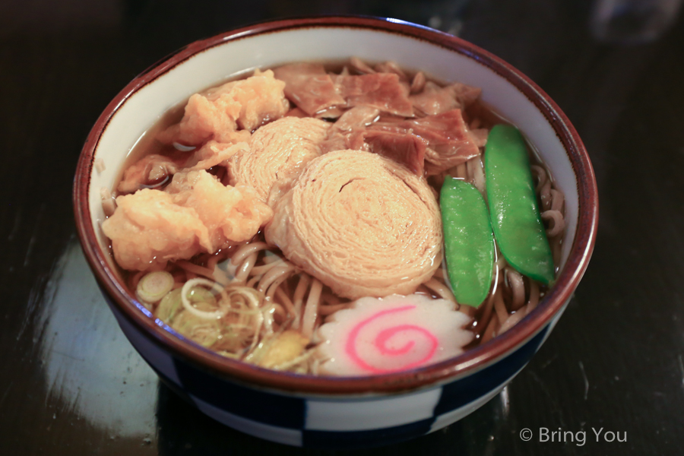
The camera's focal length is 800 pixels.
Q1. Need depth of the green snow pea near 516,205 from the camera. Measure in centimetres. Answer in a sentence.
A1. The range from the camera to the green snow pea near 516,205 is 30.9 cm.

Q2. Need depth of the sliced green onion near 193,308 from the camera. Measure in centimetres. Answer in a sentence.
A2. The range from the camera to the sliced green onion near 193,308 is 26.9 cm.

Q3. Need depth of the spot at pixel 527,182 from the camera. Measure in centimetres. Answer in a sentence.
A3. The range from the camera to the spot at pixel 527,182 is 31.7 cm.

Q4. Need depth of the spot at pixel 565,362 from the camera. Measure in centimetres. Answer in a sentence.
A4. The range from the camera to the spot at pixel 565,362 is 31.2 cm.

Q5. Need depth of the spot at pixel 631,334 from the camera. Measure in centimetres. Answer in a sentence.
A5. The range from the camera to the spot at pixel 631,334 is 32.3 cm.

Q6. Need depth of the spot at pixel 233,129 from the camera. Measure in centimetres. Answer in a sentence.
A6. The range from the camera to the spot at pixel 233,129 is 32.6 cm.

